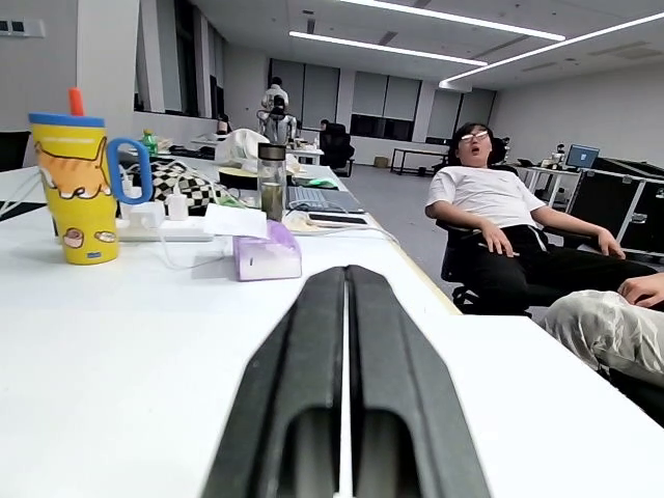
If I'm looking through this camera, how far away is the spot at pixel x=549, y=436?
It's about 257 mm away.

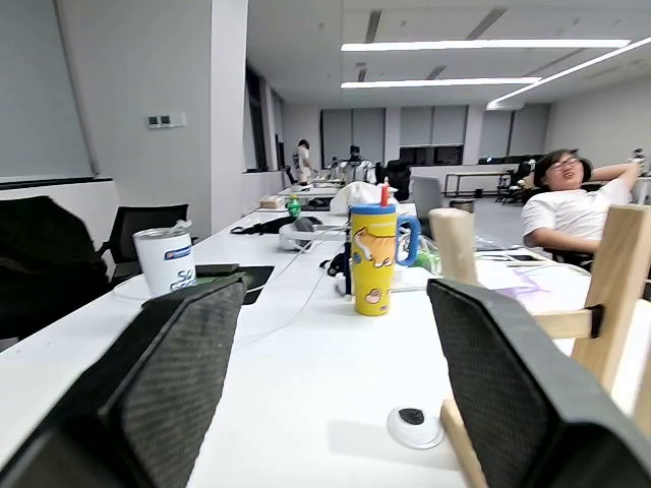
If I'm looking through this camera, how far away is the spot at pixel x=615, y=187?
It's about 1504 mm away.

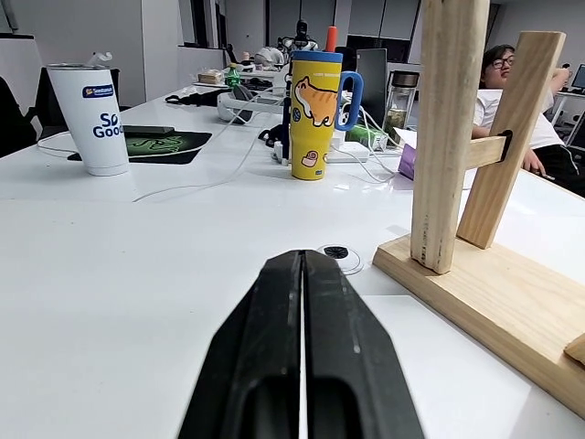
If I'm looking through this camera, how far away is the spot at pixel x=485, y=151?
It's about 256 mm away.

